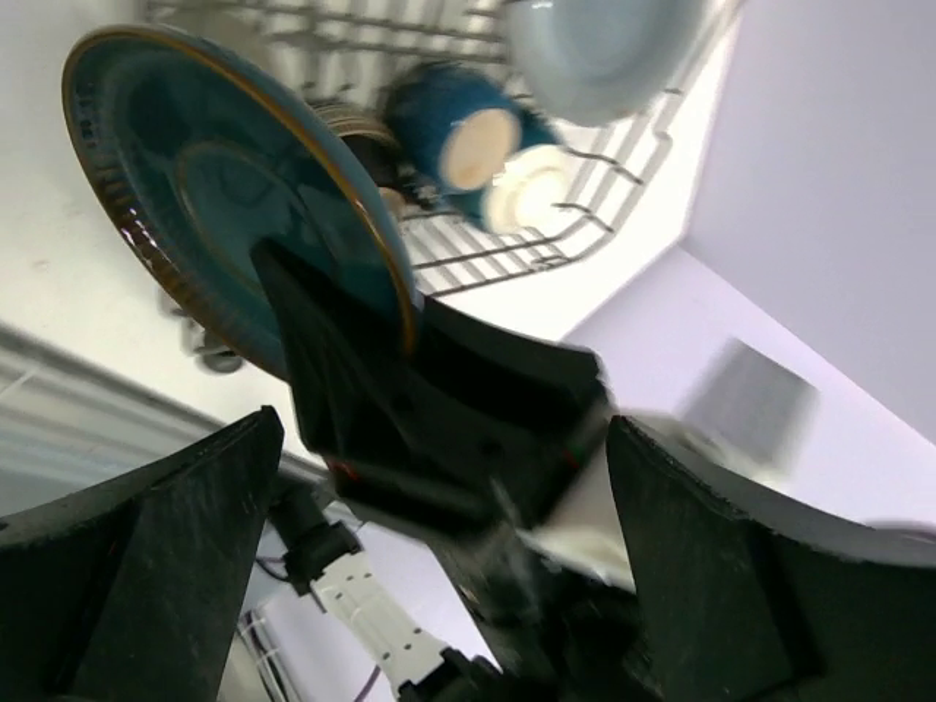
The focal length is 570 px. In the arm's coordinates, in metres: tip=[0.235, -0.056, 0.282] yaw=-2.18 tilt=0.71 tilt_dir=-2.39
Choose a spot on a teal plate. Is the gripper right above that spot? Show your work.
Teal plate: at (206, 161)
Spot straight below the gripper: (248, 199)
Gap right in the picture ~ -0.004 m
Gap up in the picture ~ 0.006 m
Picture right, in the arm's axes = (cos(yaw), sin(yaw)) = (cos(-2.18), sin(-2.18)) = (-0.572, -0.820)
Picture up, in the arm's axes = (-sin(yaw), cos(yaw)) = (0.820, -0.572)
Move = gap right * picture right + gap up * picture up = -0.004 * (-0.572, -0.820) + 0.006 * (0.820, -0.572) = (0.007, 0.000) m
Target = tip + move = (0.235, -0.056) + (0.007, 0.000) = (0.242, -0.056) m
Length of the move = sqrt(0.007**2 + 0.000**2) = 0.007 m
Lined up (within 0.02 m)? 0.007 < 0.02, so yes
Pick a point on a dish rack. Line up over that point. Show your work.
Dish rack: at (342, 50)
Spot straight below the gripper: (248, 199)
Gap right in the picture ~ 0.127 m
Gap up in the picture ~ -0.066 m (measured in the arm's xy plane; from this camera angle, the point appears above the landing spot)
Picture right, in the arm's axes = (cos(yaw), sin(yaw)) = (cos(-2.18), sin(-2.18)) = (-0.572, -0.820)
Picture up, in the arm's axes = (-sin(yaw), cos(yaw)) = (0.820, -0.572)
Move = gap right * picture right + gap up * picture up = 0.127 * (-0.572, -0.820) + (-0.066) * (0.820, -0.572) = (-0.127, -0.066) m
Target = tip + move = (0.235, -0.056) + (-0.127, -0.066) = (0.108, -0.122) m
Length of the move = sqrt((-0.127)**2 + (-0.066)**2) = 0.143 m
Lined up before moving (within 0.02 m)? 0.143 >= 0.02, so no
